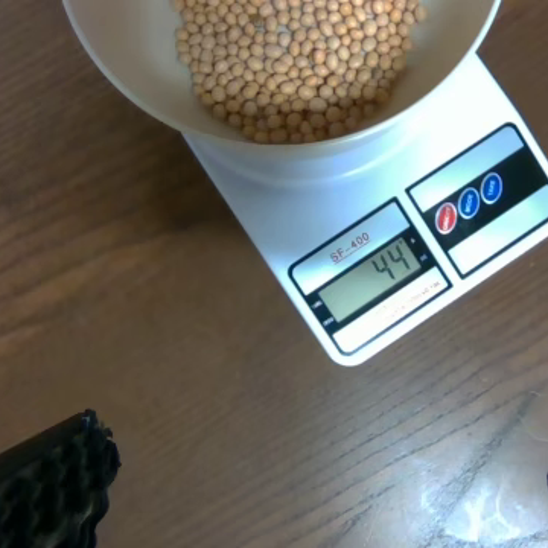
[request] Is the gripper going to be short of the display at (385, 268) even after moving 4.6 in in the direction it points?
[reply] Yes.
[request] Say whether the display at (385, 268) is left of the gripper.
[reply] No.
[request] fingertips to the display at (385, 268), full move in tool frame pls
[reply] 1.0 in to the right; 1.4 in down; 6.2 in forward.
